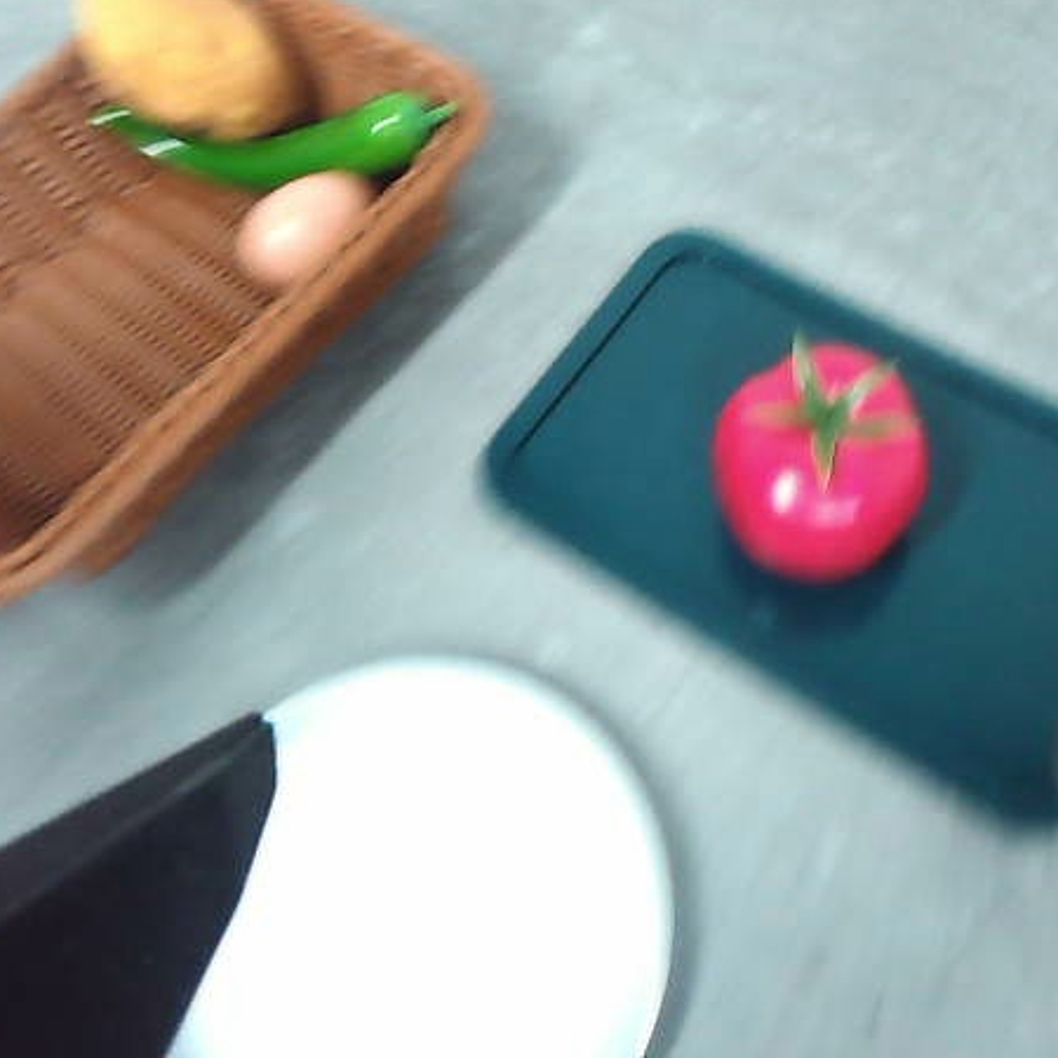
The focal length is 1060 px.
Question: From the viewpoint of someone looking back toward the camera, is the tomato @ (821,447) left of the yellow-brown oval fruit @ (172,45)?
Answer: yes

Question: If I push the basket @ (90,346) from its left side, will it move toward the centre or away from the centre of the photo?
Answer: toward the centre

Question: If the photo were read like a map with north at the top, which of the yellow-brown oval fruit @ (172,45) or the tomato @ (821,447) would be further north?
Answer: the yellow-brown oval fruit

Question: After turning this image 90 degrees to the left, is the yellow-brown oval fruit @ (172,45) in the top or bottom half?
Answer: bottom

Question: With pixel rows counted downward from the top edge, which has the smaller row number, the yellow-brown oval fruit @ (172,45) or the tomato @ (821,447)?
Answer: the yellow-brown oval fruit

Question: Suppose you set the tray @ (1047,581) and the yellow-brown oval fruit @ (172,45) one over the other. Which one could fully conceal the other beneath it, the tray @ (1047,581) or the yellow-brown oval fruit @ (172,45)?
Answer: the tray

